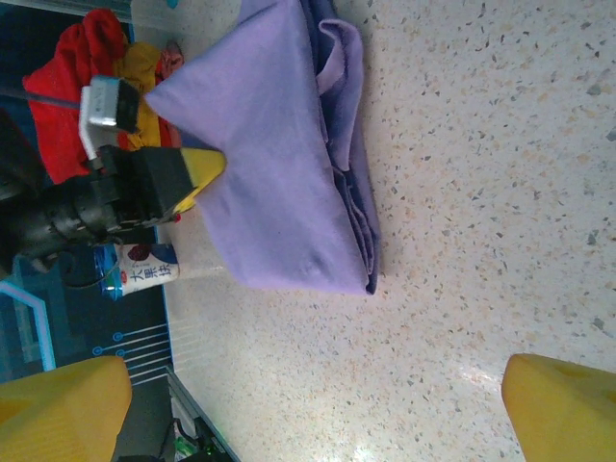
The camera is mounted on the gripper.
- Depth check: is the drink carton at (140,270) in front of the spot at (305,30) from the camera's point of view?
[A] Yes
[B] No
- B
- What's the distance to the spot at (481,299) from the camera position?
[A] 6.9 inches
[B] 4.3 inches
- A
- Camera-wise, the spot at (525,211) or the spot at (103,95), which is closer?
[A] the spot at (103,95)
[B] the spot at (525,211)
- B
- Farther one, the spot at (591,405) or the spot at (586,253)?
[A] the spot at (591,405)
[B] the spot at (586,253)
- B
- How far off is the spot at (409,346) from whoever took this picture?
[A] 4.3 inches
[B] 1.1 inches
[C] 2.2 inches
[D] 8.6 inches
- D
